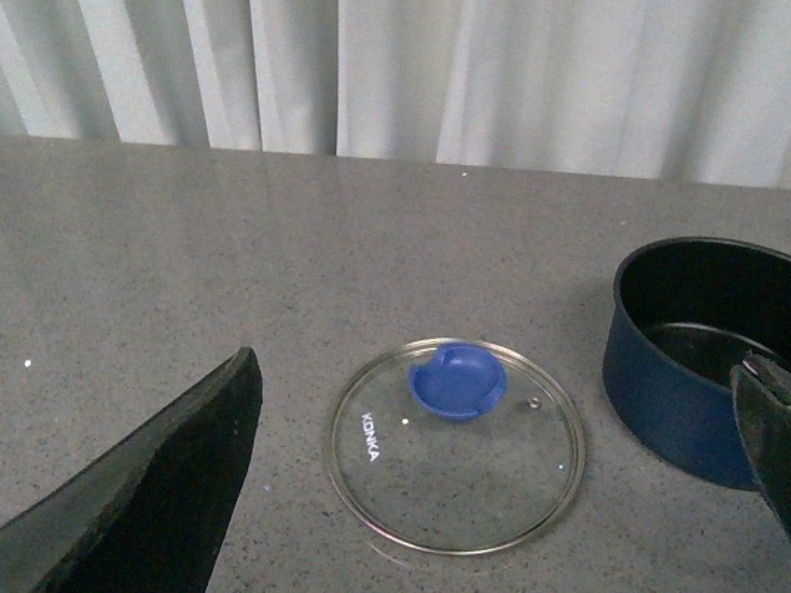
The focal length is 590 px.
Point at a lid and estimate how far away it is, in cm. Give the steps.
Location: (456, 453)
Edges: (329, 433), (583, 461)
Size in pixels = √((583 − 329)² + (461 − 433)²) = 256 px
Physical size ≈ 16.4 cm
Depth = focal length × physical size / size in pixels = 590 × 16.4 / 256 = 37.8 cm
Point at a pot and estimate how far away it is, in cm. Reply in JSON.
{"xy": [701, 303], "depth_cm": 46.9}
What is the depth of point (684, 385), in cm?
33.5
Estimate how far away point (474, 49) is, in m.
0.66
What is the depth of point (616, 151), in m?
0.72
